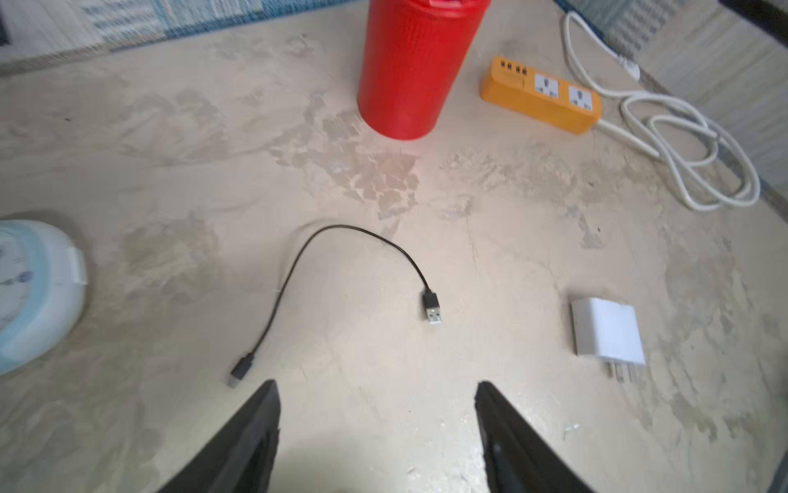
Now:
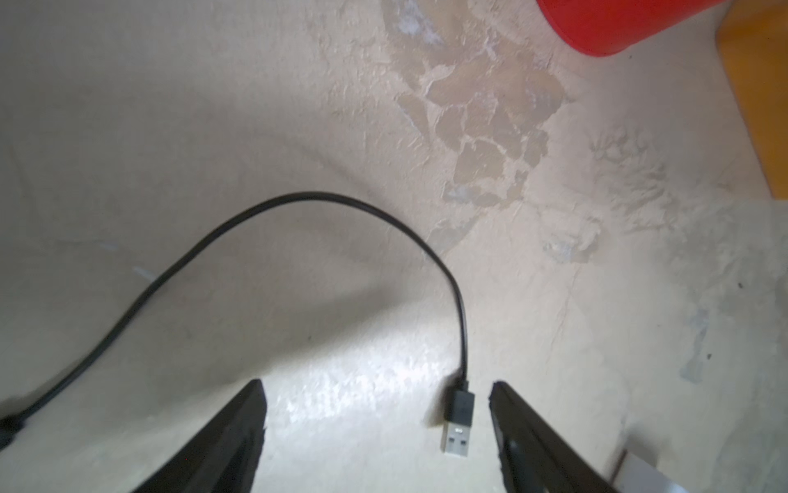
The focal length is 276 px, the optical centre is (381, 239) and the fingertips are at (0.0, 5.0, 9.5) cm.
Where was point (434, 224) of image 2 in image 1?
[380, 230]
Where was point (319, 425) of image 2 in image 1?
[365, 333]
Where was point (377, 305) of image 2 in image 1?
[370, 272]
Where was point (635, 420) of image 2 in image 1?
[565, 283]
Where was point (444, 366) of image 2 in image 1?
[416, 289]
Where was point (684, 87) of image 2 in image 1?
[477, 122]
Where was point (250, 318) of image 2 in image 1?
[319, 295]
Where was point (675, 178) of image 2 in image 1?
[499, 157]
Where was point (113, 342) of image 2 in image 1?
[273, 319]
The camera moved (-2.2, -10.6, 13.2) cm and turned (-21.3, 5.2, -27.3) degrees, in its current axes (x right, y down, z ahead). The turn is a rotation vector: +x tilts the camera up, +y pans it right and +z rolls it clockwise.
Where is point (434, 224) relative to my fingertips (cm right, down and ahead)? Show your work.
In image 1: (380, 230)
Lens distortion: small
Without the rotation = (380, 230) rotated by (21.3, -5.2, 27.3) degrees = (385, 119)
Parallax in y = 119 - 224 = -105 px
Pixels from centre = 119 - 239 = -120 px
Depth = (focal length * move down - pixels from centre * move ahead) / parallax = (276 * (-10.6) - (-120) * 13.2) / (-105) = (-2925.6 - (-1584)) / (-105) = -1341.6 / (-105) = 12.8 cm
Right of the camera = (x - centre x) * depth / focal length = (434 - 381) * 12.8 / 276 = 2.5 cm
Down from the camera = (y - centre y) * depth / focal length = (224 - 239) * 12.8 / 276 = -0.7 cm
From the fingertips = (right, down, depth) - fingertips = (2.5, -0.7, 12.8) - (0.0, 5.0, 9.5) = (2.5, -5.7, 3.3) cm
Between the fingers? no
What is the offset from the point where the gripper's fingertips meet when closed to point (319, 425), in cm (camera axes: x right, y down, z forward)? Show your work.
In image 1: (365, 333)
Lens distortion: small
Without the rotation = (365, 333) rotated by (21.3, -5.2, 27.3) degrees = (325, 208)
Parallax in y = 208 - 425 = -217 px
Pixels from centre = 208 - 239 = -31 px
Depth = (focal length * move down - pixels from centre * move ahead) / parallax = (276 * (-10.6) - (-31) * 13.2) / (-217) = (-2925.6 - (-409.2)) / (-217) = -2516.4 / (-217) = 11.6 cm
Right of the camera ~ -2.6 cm
Down from the camera ~ 7.4 cm
From the fingertips = (right, down, depth) - fingertips = (-2.6, 7.4, 11.6) - (0.0, 5.0, 9.5) = (-2.6, 2.4, 2.1) cm
Between the fingers? no
